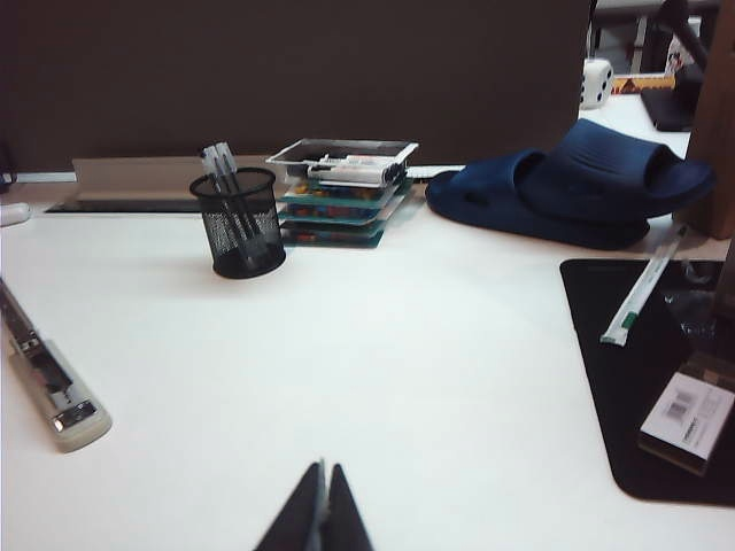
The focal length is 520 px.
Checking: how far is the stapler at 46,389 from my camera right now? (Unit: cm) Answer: 42.0 centimetres.
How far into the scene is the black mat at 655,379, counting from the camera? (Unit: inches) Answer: 15.0 inches.
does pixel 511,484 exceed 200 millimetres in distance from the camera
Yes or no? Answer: Yes.
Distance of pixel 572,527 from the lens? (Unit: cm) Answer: 29.1 centimetres.
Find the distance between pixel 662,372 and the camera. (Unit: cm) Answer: 38.7 centimetres.
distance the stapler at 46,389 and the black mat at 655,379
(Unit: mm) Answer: 468 millimetres.
